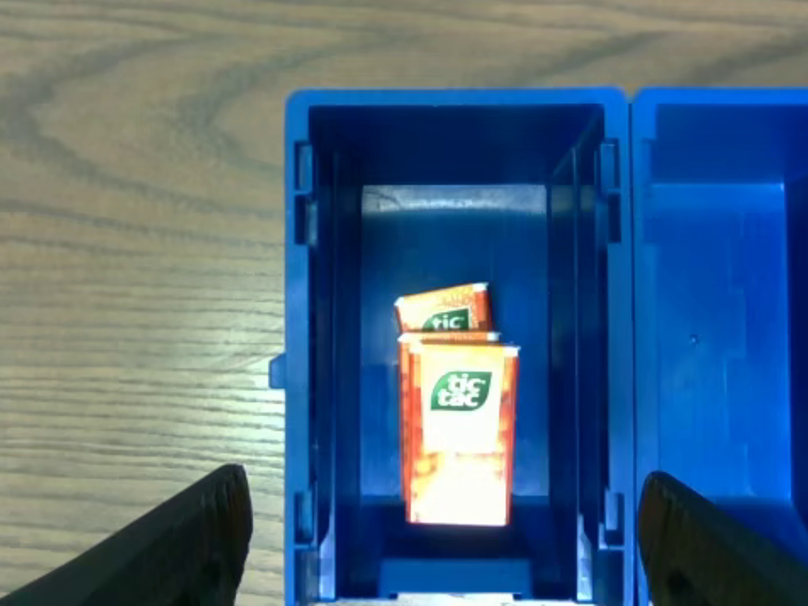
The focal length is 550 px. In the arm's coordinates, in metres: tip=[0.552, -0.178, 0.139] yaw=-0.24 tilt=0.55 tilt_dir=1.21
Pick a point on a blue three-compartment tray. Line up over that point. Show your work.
Blue three-compartment tray: pixel (713, 238)
Going straight down, the gripper lands at: (431, 429)
Offset right in the picture ≈ 0.116 m
Offset up in the picture ≈ 0.075 m
Picture right, in the arm's axes = (cos(yaw), sin(yaw)) = (cos(-0.24), sin(-0.24)) = (0.971, -0.238)
Picture up, in the arm's axes = (-sin(yaw), cos(yaw)) = (0.238, 0.971)
Move = offset right * picture right + offset up * picture up = 0.116 * (0.971, -0.238) + 0.075 * (0.238, 0.971) = (0.130, 0.045) m
Target = tip + move = (0.552, -0.178) + (0.130, 0.045) = (0.682, -0.133) m
Distance to move = sqrt(0.130^2 + 0.045^2) = 0.138 m
Lined up already (within 0.02 m)? 0.138 >= 0.02, so no
